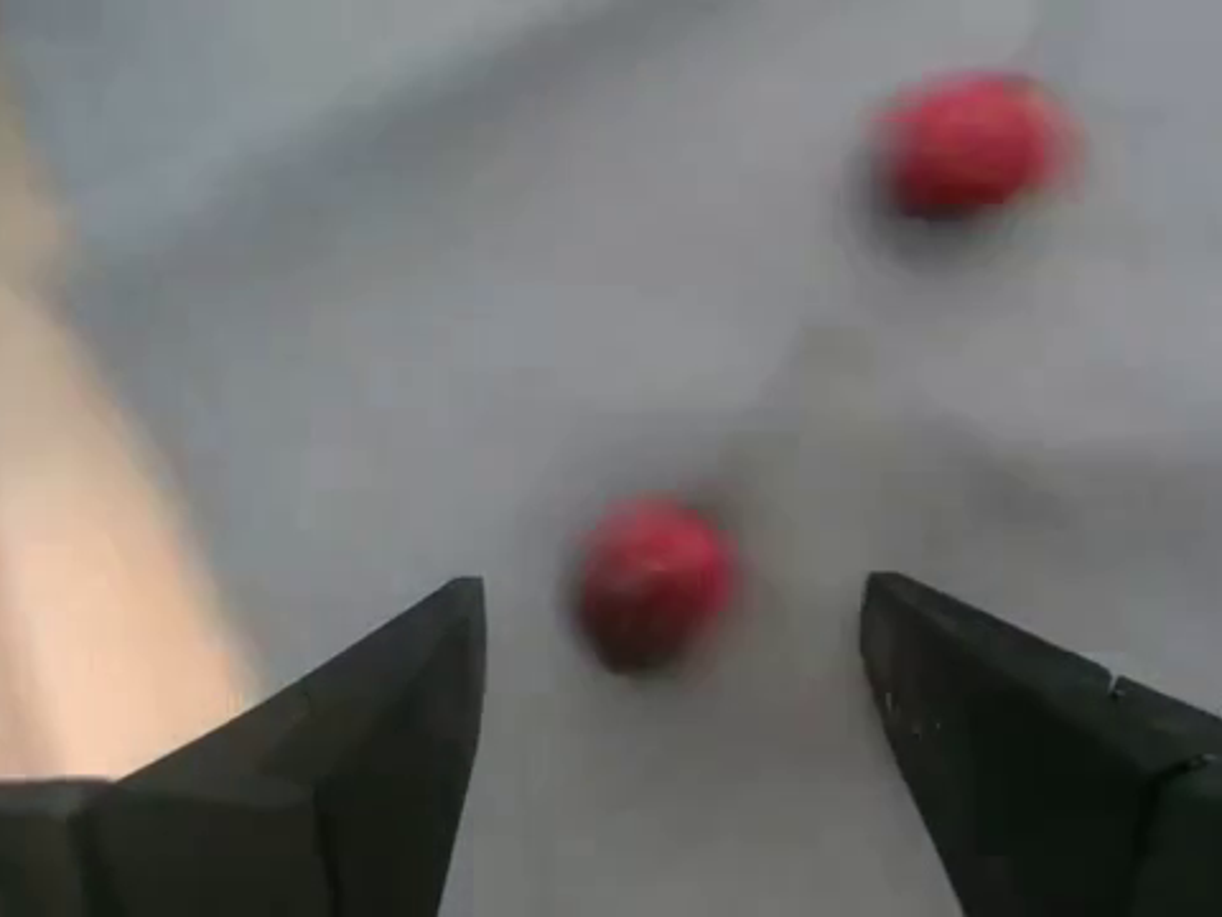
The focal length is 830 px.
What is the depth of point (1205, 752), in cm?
6.0
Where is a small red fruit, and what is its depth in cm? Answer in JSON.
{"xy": [650, 584], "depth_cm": 11.1}
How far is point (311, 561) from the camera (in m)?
0.13
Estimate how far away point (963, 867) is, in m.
0.08
